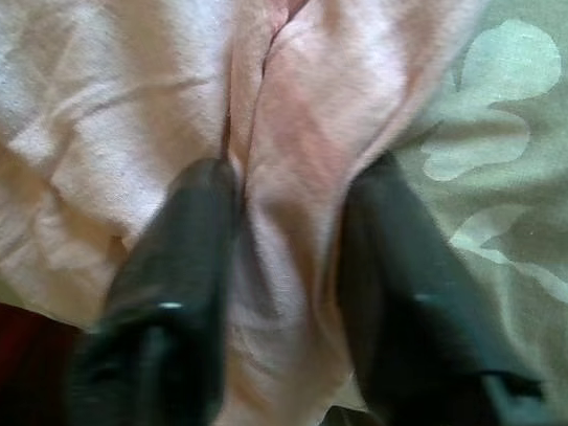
For this image, is the spot at pixel [510, 39] less than 5 centimetres away from the camera? Return a boolean.
false
Let me know the depth of the spot at pixel [300, 5]. I need it in centimetres. Round it. Say it as you would aloud.
eight centimetres
the depth at the spot at pixel [560, 67]? I need it in centimetres. Round it. Say it as you would aloud.
nine centimetres
